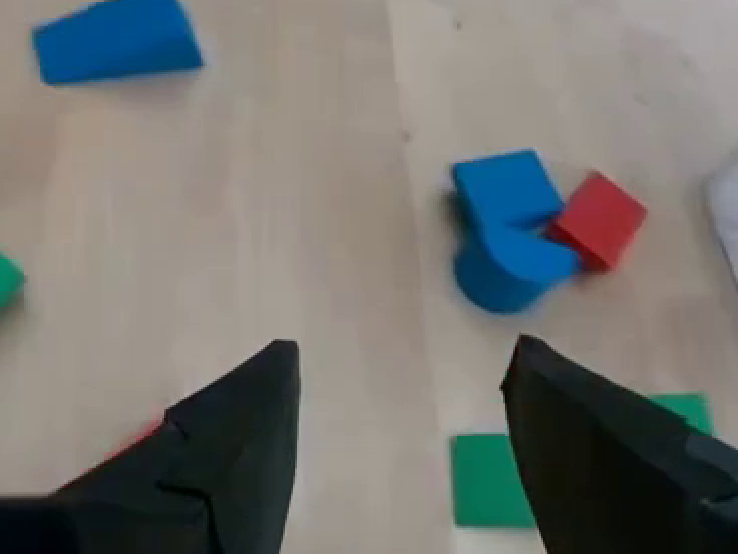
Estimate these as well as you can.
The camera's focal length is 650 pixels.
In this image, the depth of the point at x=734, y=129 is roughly 13.8 in.
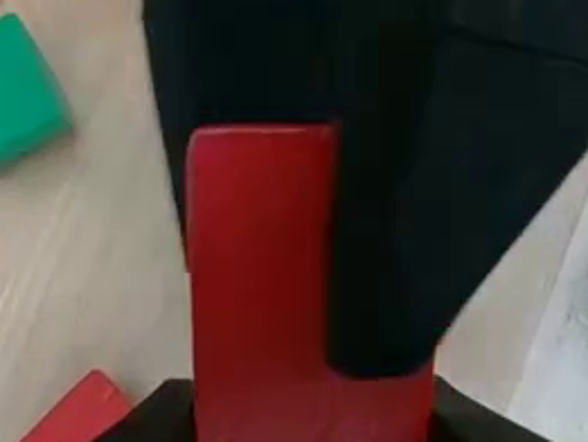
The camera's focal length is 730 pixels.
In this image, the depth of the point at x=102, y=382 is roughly 6.9 in.
